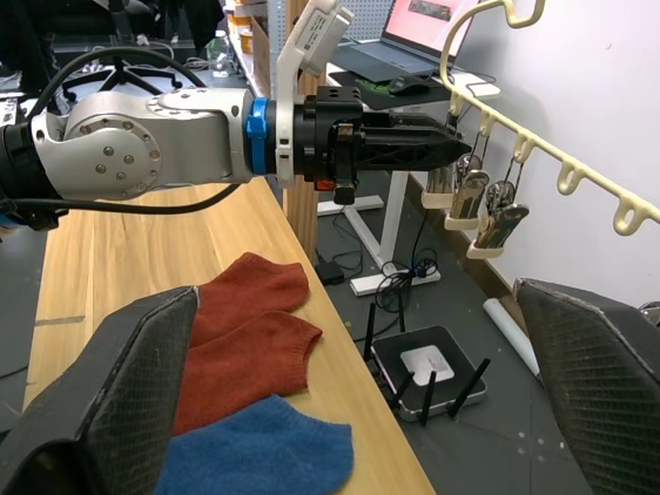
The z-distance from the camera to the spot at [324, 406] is 39.7 centimetres.
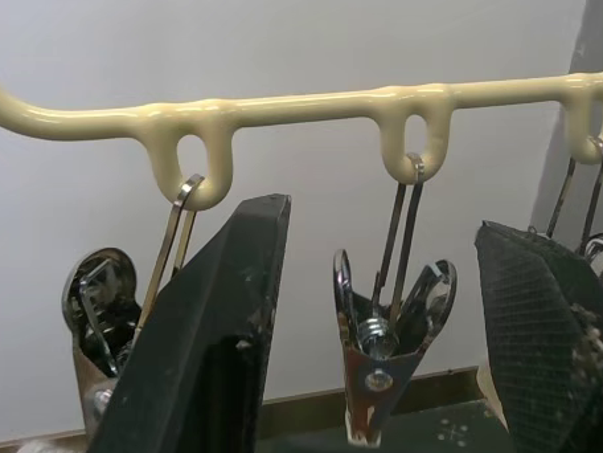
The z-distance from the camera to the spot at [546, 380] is 7.1 centimetres.
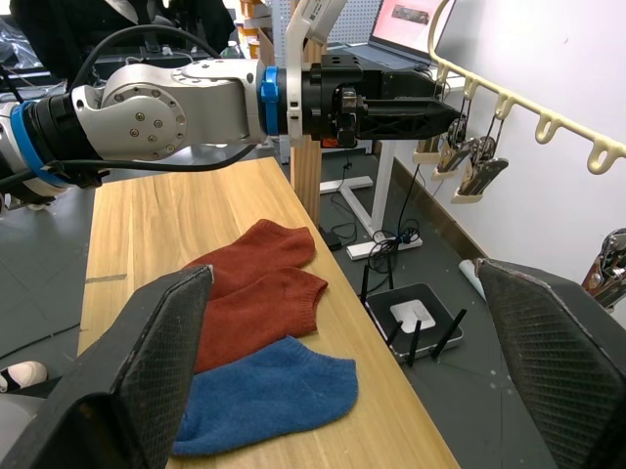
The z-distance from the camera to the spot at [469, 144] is 28.7 centimetres.
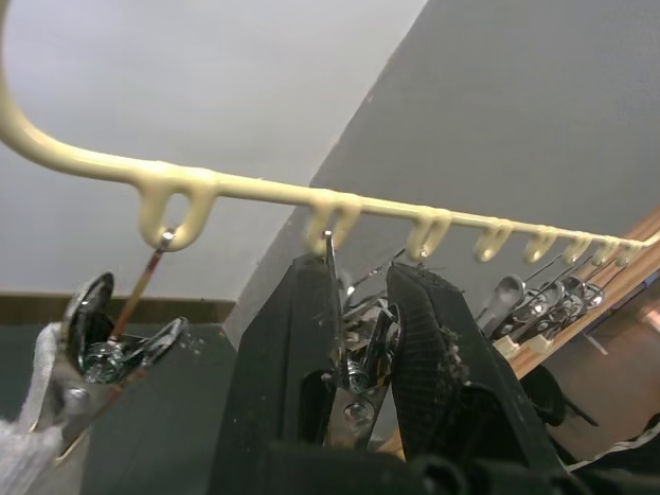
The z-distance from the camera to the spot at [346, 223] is 10.6 centimetres.
